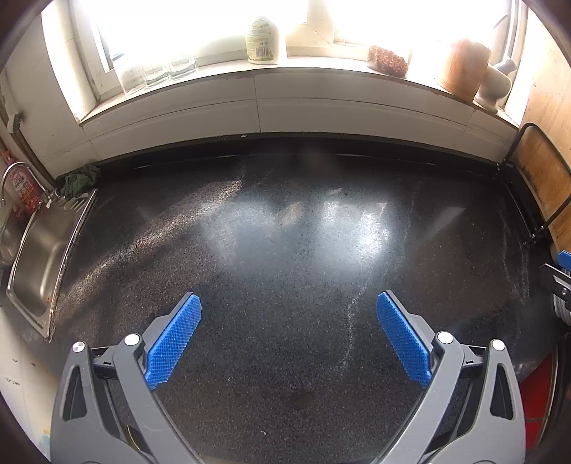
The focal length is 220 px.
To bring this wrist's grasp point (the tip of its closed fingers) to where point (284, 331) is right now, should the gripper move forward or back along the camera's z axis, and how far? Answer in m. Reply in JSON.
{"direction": "forward", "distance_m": 0.116}

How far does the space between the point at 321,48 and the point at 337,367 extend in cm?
51.4

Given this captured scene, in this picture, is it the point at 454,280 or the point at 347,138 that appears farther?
the point at 347,138

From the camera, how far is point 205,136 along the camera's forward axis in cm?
39.5

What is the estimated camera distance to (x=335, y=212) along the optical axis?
33.7cm

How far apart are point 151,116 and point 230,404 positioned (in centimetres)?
50.3

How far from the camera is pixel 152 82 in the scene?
0.30 meters

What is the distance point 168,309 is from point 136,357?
0.24 metres

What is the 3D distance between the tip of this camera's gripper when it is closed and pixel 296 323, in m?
0.14

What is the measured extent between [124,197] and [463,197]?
73.7 cm

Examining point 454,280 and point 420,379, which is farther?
point 454,280

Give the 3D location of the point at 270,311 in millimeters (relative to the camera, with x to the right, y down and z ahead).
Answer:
(-20, 99, 260)

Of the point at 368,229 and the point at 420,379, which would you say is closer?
the point at 420,379

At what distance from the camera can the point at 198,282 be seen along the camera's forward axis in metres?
0.28

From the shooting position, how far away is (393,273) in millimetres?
280

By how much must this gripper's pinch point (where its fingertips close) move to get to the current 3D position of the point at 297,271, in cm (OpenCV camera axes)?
(1.5, 1.9, 15.7)

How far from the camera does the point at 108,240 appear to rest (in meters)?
0.32

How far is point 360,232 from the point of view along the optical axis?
1.038 ft

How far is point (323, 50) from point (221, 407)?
0.59 metres

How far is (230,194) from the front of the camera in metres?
0.36

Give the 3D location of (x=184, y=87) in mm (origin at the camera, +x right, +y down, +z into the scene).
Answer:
(-180, -255, 296)

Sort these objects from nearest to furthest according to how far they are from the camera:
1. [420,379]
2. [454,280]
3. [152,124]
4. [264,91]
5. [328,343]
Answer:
[420,379], [328,343], [454,280], [264,91], [152,124]

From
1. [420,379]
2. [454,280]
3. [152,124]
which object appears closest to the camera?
[420,379]

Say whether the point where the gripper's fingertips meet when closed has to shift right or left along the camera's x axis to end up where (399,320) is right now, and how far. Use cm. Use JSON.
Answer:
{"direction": "right", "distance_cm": 5.1}

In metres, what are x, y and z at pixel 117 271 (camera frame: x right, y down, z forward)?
(-0.288, 0.068, 0.289)

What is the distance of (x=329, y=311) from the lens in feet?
0.84

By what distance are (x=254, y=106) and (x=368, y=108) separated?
0.678ft
